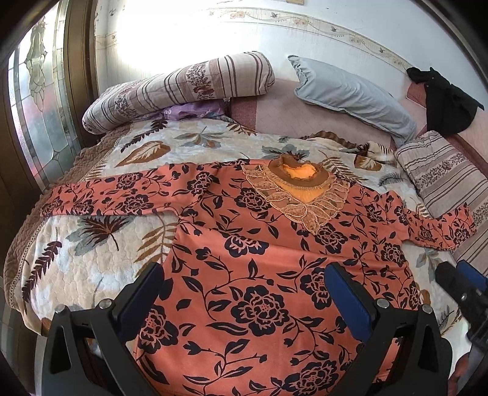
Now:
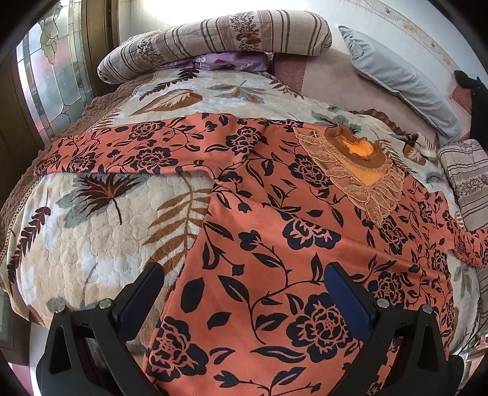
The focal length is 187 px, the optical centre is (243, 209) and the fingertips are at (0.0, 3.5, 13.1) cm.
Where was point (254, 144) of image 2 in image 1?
[207, 186]
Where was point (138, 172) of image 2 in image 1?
[126, 214]
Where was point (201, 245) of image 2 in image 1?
[170, 258]
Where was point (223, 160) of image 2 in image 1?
[184, 201]
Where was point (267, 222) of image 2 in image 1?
[214, 241]
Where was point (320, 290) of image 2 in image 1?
[256, 283]
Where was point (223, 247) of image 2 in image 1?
[185, 258]
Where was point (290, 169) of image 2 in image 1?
[236, 201]
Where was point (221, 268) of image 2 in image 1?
[183, 271]
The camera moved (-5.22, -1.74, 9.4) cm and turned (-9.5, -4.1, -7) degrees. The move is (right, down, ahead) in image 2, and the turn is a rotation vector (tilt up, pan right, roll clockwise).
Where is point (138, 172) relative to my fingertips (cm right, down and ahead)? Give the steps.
Same point in image 1: (126, 214)
Lens distortion: too large to triangulate
Estimated depth ≈ 21.9 cm
Right of the camera ≈ -14.1 cm
Down from the camera ≈ -4.9 cm
From the fingertips = (right, down, depth) - fingertips = (-14.1, -4.9, 21.9) - (0.0, 3.5, 13.1) = (-14.1, -8.4, 8.8) cm
Between the fingers? no
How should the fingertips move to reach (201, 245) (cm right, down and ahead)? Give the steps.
Same point in image 1: (170, 258)
Lens distortion: too large to triangulate
Estimated depth ≈ 17.1 cm
Right of the camera = (x - centre x) · depth / focal length = (201 - 243) · 17.1 / 187 = -3.8 cm
Down from the camera = (y - centre y) · depth / focal length = (245 - 209) · 17.1 / 187 = 3.3 cm
From the fingertips = (right, down, depth) - fingertips = (-3.8, 3.3, 17.1) - (0.0, 3.5, 13.1) = (-3.8, -0.2, 4.0) cm
Between the fingers? no
